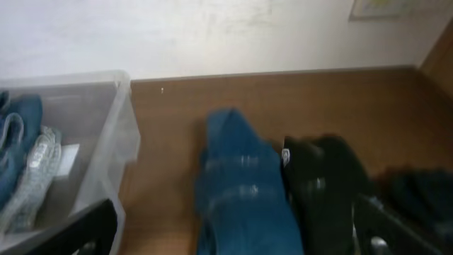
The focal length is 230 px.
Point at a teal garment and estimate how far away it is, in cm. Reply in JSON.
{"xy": [249, 227], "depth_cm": 25.1}
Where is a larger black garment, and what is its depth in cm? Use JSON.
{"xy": [324, 174], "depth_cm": 33.0}
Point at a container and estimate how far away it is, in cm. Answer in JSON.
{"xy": [87, 105], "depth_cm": 41.3}
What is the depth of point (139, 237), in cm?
32.9
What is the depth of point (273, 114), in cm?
50.8
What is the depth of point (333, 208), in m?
0.305
